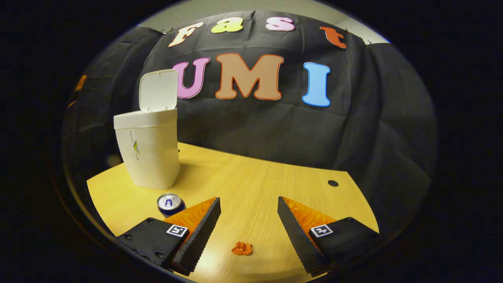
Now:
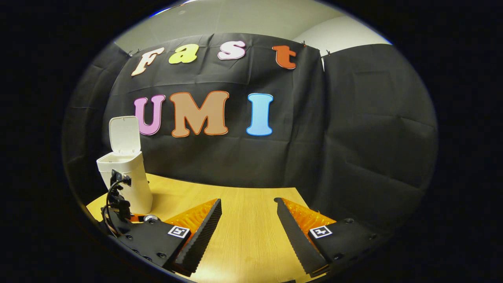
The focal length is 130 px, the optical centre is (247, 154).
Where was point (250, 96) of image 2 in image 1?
[305, 64]
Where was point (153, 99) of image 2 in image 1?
[195, 62]
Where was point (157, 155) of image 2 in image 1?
[195, 120]
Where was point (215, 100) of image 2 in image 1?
[268, 64]
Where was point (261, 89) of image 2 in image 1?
[316, 60]
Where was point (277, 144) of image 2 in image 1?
[334, 117]
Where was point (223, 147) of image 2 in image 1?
[273, 115]
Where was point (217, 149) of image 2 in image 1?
[266, 117]
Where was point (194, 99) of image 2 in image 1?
[245, 61]
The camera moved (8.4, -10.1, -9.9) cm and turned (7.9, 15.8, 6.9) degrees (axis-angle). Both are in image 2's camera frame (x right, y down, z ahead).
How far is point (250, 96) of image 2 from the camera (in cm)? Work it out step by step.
Same point in image 1: (305, 64)
Lens distortion: too large to triangulate
Estimated depth ≈ 71.3 cm
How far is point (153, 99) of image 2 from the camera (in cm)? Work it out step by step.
Same point in image 1: (195, 62)
Lens distortion: too large to triangulate
Estimated depth ≈ 63.5 cm
